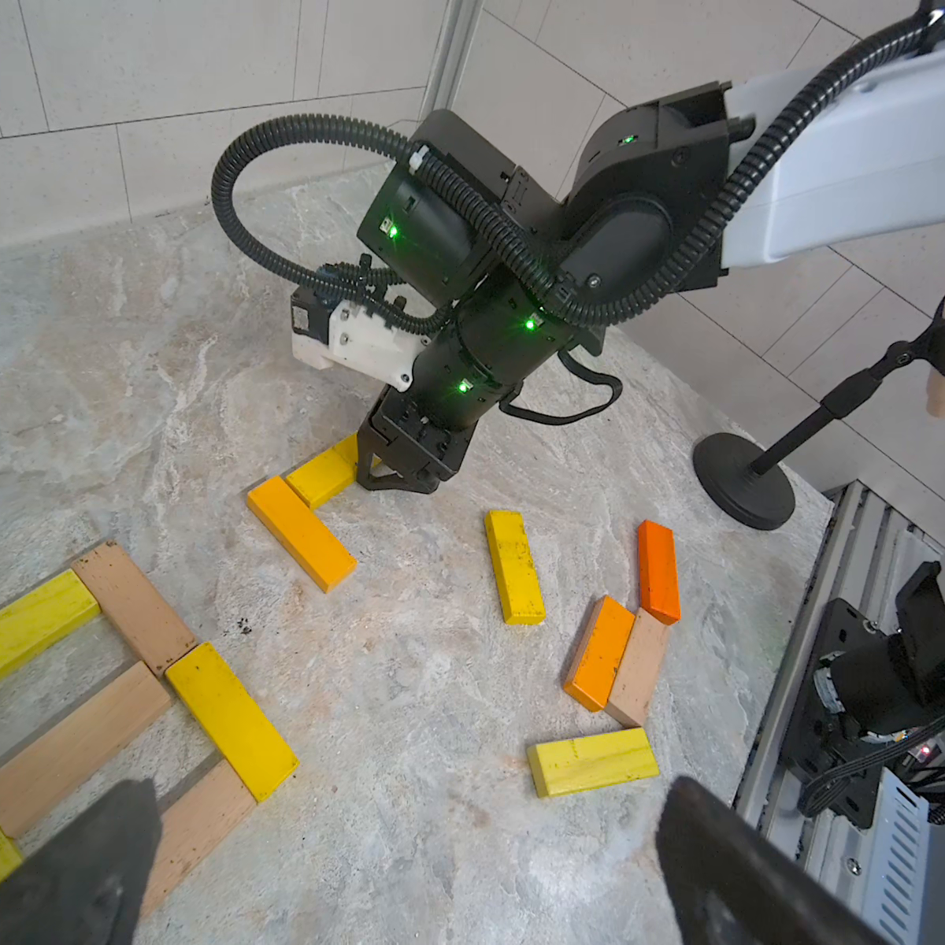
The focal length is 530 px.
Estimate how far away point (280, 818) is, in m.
0.29
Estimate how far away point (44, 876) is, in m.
0.07
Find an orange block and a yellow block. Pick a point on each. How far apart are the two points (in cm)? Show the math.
Orange block: at (605, 638), depth ~ 40.6 cm
Yellow block: at (201, 677), depth ~ 31.0 cm
Offset across the image ~ 27.3 cm
Depth offset = 40.6 - 31.0 = 9.6 cm
Straight-line distance = sqrt(offset across the image**2 + depth offset**2) = sqrt(27.3**2 + 9.6**2) = 28.9 cm
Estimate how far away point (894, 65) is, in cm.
19.2
